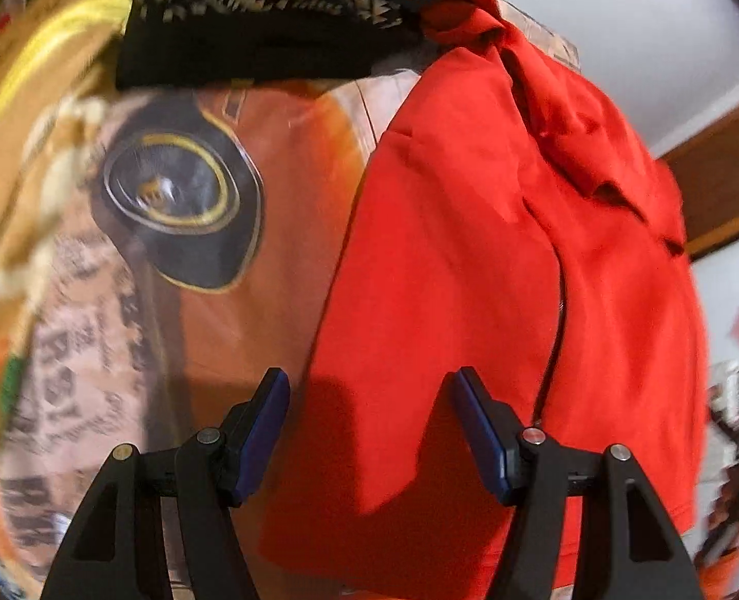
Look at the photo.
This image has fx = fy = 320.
real distance the spot at pixel (x=440, y=361) to the spot at pixel (x=201, y=421): 0.12 m
real distance the spot at pixel (x=420, y=240) to the spot at pixel (x=462, y=270): 0.02 m
real distance the spot at pixel (x=288, y=337) to the spot at pixel (x=107, y=239): 0.13 m
the spot at pixel (x=288, y=337) depth estimate: 0.15 m
distance camera to the spot at pixel (x=212, y=138): 0.17 m
